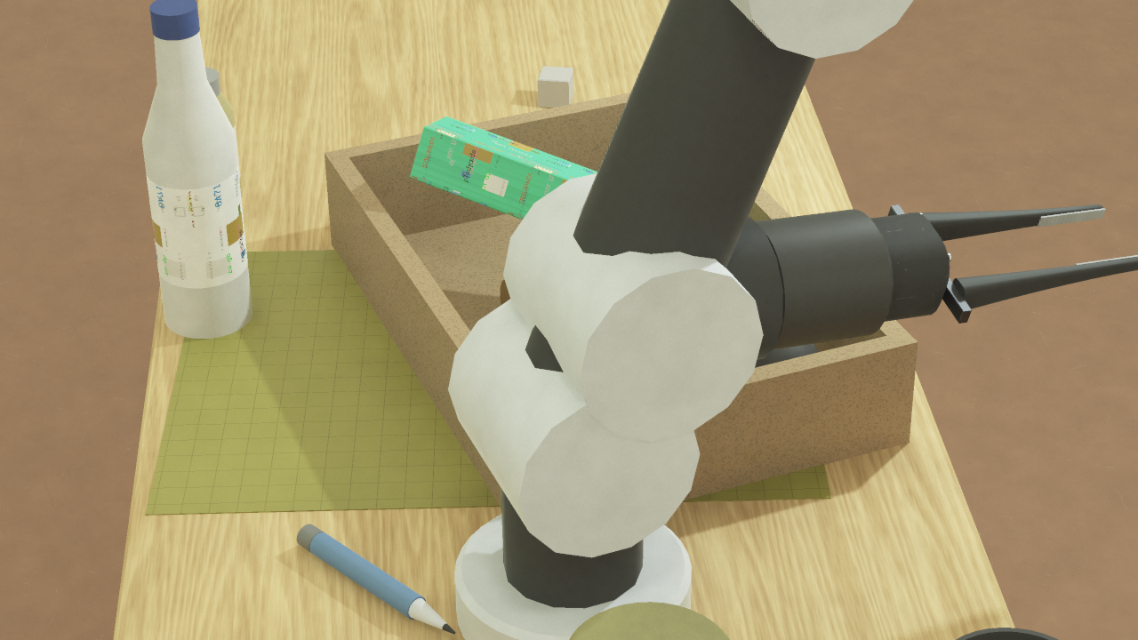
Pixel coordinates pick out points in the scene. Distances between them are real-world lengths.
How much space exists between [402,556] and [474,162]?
30.7 centimetres

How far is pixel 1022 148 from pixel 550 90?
1.612m

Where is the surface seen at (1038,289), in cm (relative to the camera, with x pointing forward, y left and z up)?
(125.2, -26.0, 1.7)

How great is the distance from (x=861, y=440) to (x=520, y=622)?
0.948 ft

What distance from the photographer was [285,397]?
1466 millimetres

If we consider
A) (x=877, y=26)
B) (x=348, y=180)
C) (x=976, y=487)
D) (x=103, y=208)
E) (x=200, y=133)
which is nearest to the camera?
(x=877, y=26)

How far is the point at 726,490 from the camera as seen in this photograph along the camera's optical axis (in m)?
1.376

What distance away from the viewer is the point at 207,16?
1968mm

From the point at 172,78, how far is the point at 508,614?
1.438 ft

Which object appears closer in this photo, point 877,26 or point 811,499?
point 877,26

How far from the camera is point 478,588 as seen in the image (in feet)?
4.086

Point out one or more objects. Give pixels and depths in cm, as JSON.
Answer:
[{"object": "marker", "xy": [369, 576], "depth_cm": 129.0}, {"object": "cube", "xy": [555, 86], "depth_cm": 180.1}]

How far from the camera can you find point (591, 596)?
1.227 m

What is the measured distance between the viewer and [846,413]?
4.542 ft

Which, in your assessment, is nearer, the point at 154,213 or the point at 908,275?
the point at 908,275

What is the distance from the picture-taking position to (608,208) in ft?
3.731

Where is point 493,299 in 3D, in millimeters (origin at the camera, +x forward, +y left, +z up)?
(1562, 52, 14)

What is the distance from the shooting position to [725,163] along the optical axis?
1.115 meters
